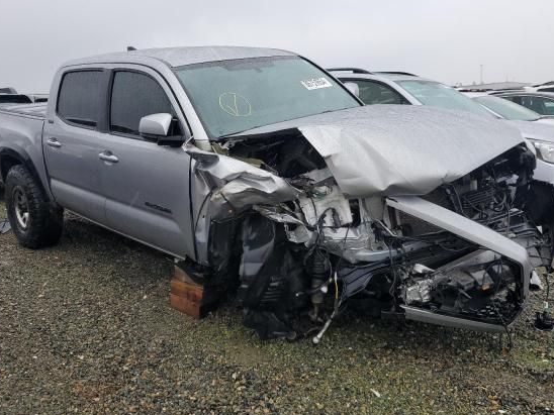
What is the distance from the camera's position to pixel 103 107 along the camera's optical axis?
4.18 meters

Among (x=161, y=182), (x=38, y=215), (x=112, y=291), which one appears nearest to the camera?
(x=161, y=182)

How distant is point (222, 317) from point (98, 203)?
1.44 m

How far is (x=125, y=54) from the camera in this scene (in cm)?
427

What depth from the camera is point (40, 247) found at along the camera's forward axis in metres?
5.28

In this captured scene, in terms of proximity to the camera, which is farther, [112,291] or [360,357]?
[112,291]

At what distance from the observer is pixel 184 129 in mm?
3361

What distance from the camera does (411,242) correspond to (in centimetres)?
285

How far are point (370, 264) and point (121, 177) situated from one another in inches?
78.4

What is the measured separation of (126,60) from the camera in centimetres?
409

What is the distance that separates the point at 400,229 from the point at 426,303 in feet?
1.36

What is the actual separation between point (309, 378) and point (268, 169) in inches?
47.5

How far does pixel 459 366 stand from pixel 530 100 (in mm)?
7341

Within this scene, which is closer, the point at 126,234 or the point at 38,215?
the point at 126,234

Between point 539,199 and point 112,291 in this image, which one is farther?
point 112,291

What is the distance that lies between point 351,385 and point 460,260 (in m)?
0.89

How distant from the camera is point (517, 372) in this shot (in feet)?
9.31

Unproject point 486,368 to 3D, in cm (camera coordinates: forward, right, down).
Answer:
(289, 114, 88)

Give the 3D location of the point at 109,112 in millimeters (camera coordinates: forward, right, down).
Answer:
(4115, -1307, -742)

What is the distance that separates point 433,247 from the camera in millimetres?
2877

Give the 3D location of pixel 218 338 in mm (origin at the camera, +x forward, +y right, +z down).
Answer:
(3332, -366, 827)

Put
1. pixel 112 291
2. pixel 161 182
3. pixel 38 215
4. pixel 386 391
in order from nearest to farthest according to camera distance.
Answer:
1. pixel 386 391
2. pixel 161 182
3. pixel 112 291
4. pixel 38 215

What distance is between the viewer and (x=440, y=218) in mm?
2702
